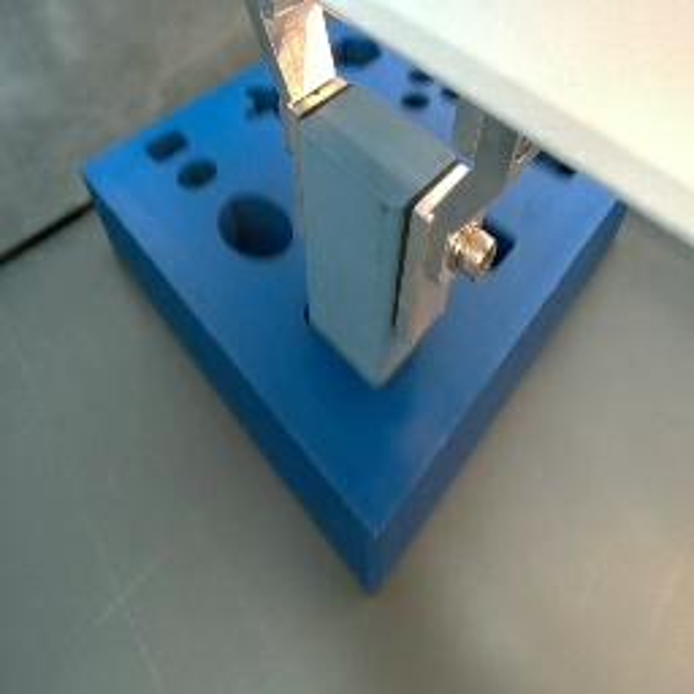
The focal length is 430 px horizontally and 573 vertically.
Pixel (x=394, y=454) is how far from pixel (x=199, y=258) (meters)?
Just about 0.113 meters.
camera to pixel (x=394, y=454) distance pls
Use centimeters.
About 14.3 centimeters.
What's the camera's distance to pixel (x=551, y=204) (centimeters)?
That's 20.5 centimeters.
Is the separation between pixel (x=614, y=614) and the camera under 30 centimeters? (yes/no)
yes
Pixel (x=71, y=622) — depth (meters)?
About 0.166 meters.
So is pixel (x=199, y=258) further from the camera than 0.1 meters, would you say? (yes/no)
yes
